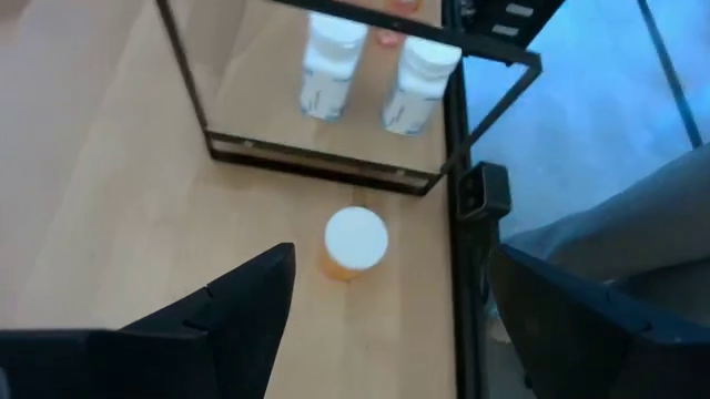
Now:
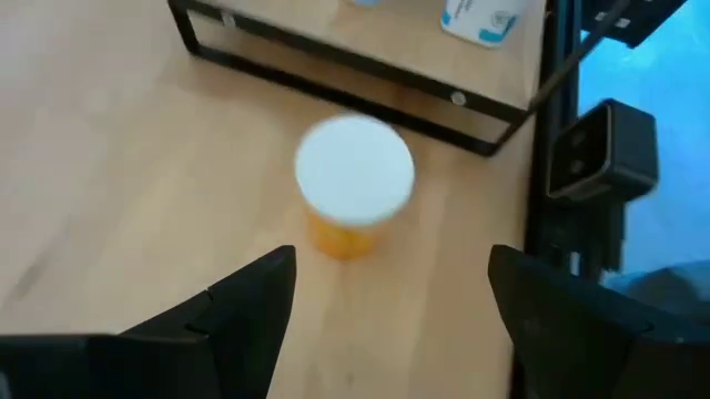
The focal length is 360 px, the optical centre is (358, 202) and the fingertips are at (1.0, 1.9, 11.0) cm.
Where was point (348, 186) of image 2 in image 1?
[355, 251]
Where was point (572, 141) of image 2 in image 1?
[467, 184]
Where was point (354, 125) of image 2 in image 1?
[352, 214]
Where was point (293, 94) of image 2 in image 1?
[287, 176]
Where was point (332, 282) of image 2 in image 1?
[341, 296]
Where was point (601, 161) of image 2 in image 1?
[482, 200]
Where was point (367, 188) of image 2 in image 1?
[365, 251]
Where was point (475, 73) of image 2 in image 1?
[407, 155]
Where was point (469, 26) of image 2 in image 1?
[399, 128]
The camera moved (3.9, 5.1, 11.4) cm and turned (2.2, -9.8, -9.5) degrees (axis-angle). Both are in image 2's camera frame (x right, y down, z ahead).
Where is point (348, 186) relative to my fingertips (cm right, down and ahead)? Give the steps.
Same point in image 1: (355, 251)
Lens distortion: small
Corrected for the turn = (355, 251) rotated by (-2.2, 9.8, 9.5) degrees = (408, 270)
Shift in y = 270 − 186 = 84 px
Pixels from centre = 270 − 202 = 68 px
Depth = (focal length × move down − pixels from centre × move ahead) / shift = (360 × 5.1 − 68 × 11.4) / 84 = (1836 − 775.2) / 84 = 1060.8 / 84 = 12.6 cm
Right of the camera = (x − centre x) × depth / focal length = (348 − 358) × 12.6 / 360 = -0.3 cm
Down from the camera = (y − centre y) × depth / focal length = (186 − 202) × 12.6 / 360 = -0.6 cm
From the fingertips = (right, down, depth) − fingertips = (-0.3, -0.6, 12.6) − (1.0, 1.9, 11.0) = (-1.3, -2.5, 1.6) cm
Between the fingers? no
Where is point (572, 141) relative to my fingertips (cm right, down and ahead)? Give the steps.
Same point in image 1: (467, 184)
Lens distortion: small
Corrected for the turn = (467, 184) rotated by (-2.2, 9.8, 9.5) degrees = (539, 222)
Shift in y = 222 − 141 = 81 px
Pixels from centre = 222 − 202 = 20 px
Depth = (focal length × move down − pixels from centre × move ahead) / shift = (360 × 5.1 − 20 × 11.4) / 81 = (1836 − 228) / 81 = 1608 / 81 = 19.9 cm
Right of the camera ≈ 12.0 cm
Down from the camera ≈ -3.4 cm
From the fingertips = (right, down, depth) − fingertips = (12.0, -3.4, 19.9) − (1.0, 1.9, 11.0) = (11.0, -5.3, 8.9) cm
Between the fingers? no
